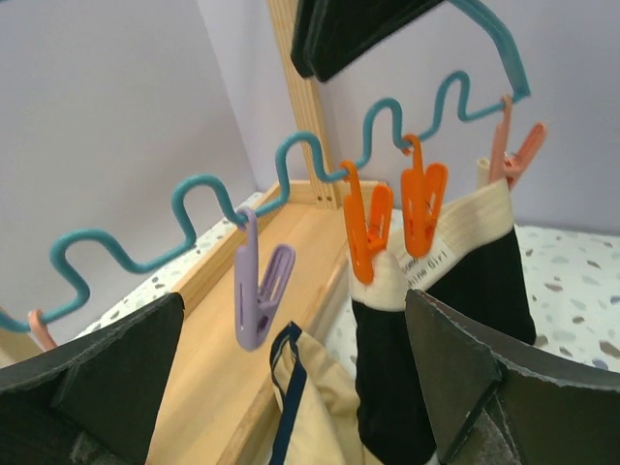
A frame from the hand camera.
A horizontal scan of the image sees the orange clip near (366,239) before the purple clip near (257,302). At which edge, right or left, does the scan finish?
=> left
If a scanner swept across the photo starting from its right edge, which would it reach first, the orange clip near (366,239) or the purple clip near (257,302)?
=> the orange clip
